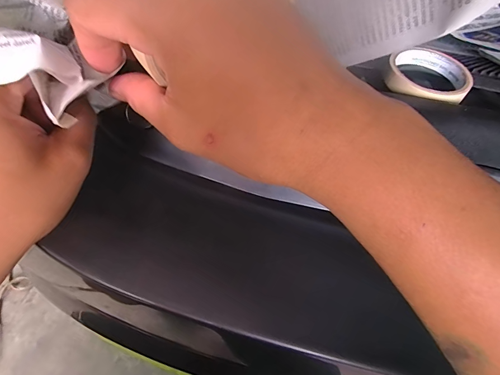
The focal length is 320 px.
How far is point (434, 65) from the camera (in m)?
0.348
